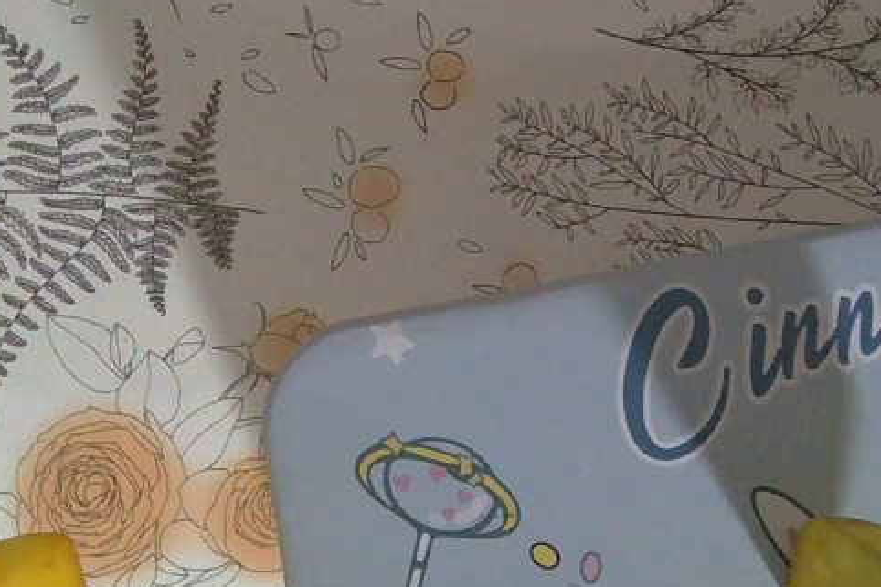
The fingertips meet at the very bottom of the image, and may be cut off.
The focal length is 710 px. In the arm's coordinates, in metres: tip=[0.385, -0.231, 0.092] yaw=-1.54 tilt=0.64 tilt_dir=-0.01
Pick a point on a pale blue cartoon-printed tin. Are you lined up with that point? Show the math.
Pale blue cartoon-printed tin: pixel (549, 492)
Spot straight below the gripper: (436, 563)
Error right in the picture ~ 0.015 m
Error up in the picture ~ 0.010 m
Picture right, in the arm's axes = (cos(yaw), sin(yaw)) = (cos(-1.54), sin(-1.54)) = (0.031, -1.000)
Picture up, in the arm's axes = (-sin(yaw), cos(yaw)) = (1.000, 0.031)
Move = error right * picture right + error up * picture up = 0.015 * (0.031, -1.000) + 0.010 * (1.000, 0.031) = (0.010, -0.015) m
New position = tip + move = (0.385, -0.231) + (0.010, -0.015) = (0.395, -0.246) m
Length of the move = sqrt(0.010**2 + (-0.015)**2) = 0.018 m
Lined up (within 0.02 m)? 0.018 < 0.02, so yes
